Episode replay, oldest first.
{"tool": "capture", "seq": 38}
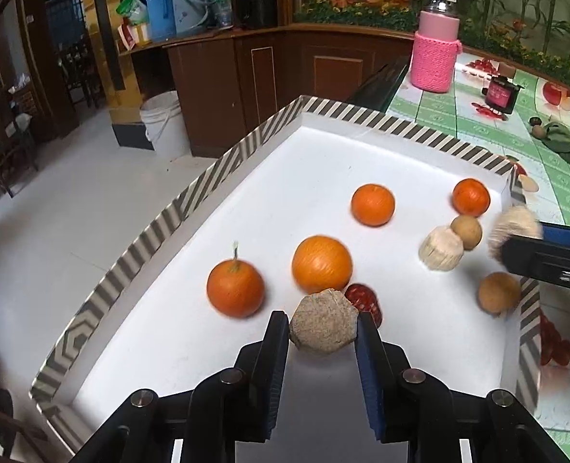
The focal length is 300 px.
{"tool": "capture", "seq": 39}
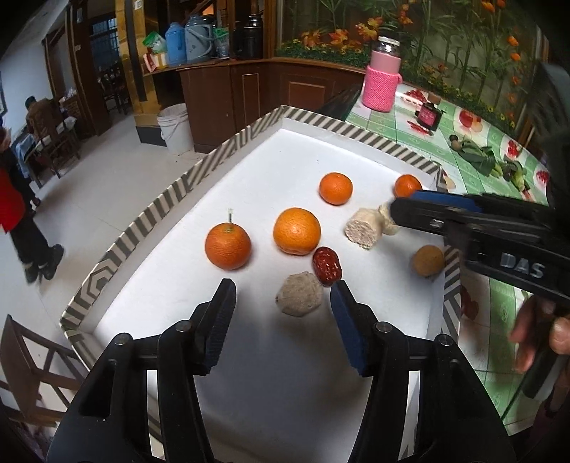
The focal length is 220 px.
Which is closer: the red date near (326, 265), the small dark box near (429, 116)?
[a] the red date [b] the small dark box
[a]

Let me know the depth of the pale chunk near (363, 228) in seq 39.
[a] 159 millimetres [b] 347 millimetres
[a]

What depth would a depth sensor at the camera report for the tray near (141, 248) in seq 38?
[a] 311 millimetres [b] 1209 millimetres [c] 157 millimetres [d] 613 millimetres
[c]

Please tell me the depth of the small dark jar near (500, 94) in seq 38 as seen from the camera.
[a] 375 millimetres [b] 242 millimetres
[a]

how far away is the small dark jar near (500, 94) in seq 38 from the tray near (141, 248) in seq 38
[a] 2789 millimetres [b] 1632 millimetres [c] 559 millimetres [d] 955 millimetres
[c]

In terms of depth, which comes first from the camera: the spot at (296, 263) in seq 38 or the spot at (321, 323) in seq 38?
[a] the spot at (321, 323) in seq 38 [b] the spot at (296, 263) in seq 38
[a]

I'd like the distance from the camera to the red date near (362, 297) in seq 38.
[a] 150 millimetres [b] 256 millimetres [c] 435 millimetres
[a]

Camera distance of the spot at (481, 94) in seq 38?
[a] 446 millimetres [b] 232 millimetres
[a]

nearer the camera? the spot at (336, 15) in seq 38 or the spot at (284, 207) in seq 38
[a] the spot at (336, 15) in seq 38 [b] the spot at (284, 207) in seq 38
[b]

